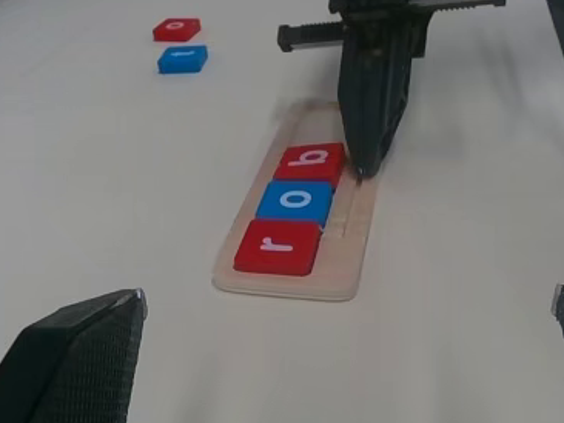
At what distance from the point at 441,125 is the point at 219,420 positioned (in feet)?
0.731

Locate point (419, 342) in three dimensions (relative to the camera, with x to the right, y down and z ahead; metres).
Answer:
(0.051, 0.048, 0.218)

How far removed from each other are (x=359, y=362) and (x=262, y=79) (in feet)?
0.873

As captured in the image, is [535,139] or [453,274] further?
[535,139]

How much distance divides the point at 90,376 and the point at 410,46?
10.88 inches

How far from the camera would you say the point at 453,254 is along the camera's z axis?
0.257 m

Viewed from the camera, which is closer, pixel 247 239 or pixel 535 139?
pixel 247 239

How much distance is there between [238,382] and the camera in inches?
8.37

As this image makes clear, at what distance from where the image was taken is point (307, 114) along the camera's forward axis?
37.5cm

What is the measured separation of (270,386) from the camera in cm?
20.9

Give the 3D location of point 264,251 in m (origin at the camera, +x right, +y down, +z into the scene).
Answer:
(-0.007, 0.017, 0.257)

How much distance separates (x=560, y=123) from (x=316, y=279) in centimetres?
18.7

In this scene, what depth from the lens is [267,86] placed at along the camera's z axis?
42.1cm

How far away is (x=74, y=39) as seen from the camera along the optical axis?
55.7cm

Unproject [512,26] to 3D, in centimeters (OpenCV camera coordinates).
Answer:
(17.8, -14.2, 46.8)

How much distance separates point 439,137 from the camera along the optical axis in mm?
338

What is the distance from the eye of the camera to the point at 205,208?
308mm

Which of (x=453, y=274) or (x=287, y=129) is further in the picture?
(x=287, y=129)

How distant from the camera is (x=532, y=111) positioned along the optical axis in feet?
1.159

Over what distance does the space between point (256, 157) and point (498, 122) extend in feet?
0.459

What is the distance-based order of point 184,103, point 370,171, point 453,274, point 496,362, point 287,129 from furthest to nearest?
point 184,103, point 287,129, point 370,171, point 453,274, point 496,362

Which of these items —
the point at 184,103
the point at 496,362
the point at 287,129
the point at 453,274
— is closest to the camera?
the point at 496,362

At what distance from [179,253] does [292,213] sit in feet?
0.181
